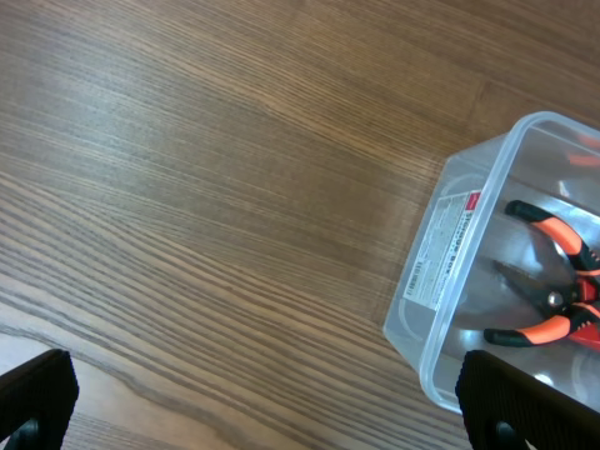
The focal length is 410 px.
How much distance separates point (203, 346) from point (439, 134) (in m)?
0.255

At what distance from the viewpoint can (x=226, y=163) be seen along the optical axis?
0.312m

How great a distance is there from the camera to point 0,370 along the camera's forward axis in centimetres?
28.9

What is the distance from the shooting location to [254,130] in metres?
0.315

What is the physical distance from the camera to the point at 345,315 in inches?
13.02

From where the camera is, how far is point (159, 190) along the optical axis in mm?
304

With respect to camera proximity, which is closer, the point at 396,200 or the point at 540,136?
the point at 540,136

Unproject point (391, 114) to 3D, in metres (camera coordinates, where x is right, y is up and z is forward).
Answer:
(0.073, 0.089, 0.332)

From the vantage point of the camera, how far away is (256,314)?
12.56 inches

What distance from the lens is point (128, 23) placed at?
0.977ft

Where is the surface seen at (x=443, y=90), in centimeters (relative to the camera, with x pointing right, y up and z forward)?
(11.6, 10.9, 33.9)

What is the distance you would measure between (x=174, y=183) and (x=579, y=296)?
1.105ft

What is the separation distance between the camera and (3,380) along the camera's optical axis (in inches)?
2.77

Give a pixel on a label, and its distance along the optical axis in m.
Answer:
(444, 244), 0.270 m

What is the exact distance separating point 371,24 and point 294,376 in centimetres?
28.9

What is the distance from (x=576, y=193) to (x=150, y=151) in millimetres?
354

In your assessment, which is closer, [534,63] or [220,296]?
[220,296]

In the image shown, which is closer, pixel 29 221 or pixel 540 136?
pixel 540 136
